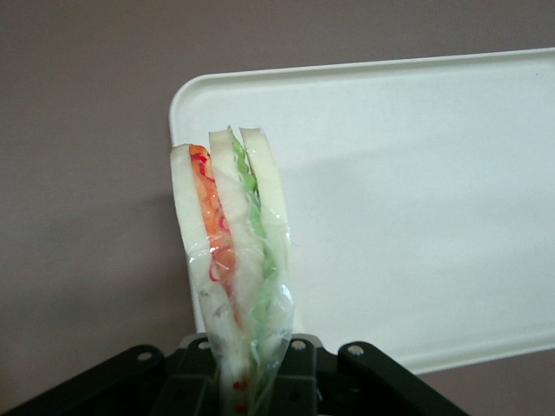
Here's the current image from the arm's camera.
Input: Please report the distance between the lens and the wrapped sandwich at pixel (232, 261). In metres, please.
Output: 0.12
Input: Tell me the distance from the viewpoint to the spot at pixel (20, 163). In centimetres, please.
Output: 26
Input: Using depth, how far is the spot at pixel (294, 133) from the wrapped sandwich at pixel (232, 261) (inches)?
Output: 7
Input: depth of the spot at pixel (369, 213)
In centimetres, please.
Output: 29
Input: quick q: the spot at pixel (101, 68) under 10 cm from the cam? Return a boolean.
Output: false
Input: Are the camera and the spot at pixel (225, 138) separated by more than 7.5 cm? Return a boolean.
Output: true
